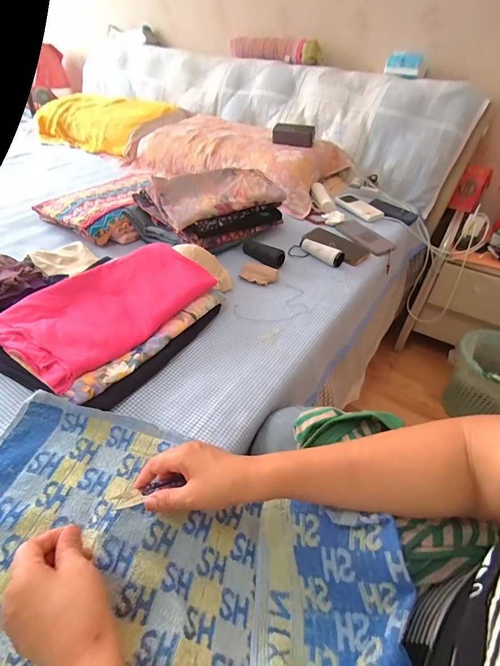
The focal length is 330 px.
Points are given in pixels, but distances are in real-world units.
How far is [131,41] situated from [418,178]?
1.474 m

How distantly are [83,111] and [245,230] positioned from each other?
104.4 cm

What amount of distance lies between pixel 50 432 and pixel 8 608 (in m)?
0.202

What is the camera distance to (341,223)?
3.047ft

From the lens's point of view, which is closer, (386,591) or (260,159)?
(386,591)

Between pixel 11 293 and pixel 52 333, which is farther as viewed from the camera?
pixel 11 293

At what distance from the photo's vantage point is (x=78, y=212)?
0.775 meters

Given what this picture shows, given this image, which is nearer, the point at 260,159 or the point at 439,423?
the point at 439,423

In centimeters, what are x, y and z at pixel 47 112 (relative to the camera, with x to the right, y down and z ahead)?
(-81.0, -88.0, 133.7)

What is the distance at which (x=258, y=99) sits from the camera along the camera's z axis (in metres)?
1.265

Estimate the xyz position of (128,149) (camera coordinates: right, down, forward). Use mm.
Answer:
(-441, -665, 1212)

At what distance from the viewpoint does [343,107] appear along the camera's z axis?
114.6 cm

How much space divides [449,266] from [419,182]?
29.4 centimetres

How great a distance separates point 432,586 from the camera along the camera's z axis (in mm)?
327

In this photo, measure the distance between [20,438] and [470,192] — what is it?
146.0 centimetres

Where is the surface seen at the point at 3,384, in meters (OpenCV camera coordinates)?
(-0.348, 0.072, 0.472)

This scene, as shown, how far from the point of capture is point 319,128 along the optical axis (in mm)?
1221

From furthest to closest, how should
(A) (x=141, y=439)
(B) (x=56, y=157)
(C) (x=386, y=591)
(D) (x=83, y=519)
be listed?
(B) (x=56, y=157) > (A) (x=141, y=439) > (D) (x=83, y=519) > (C) (x=386, y=591)

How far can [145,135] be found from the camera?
1207 mm

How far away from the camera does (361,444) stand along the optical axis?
0.345 m

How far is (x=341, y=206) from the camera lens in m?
0.997

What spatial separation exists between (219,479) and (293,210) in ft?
2.697

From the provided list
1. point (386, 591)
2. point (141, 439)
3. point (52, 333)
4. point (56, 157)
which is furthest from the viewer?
point (56, 157)
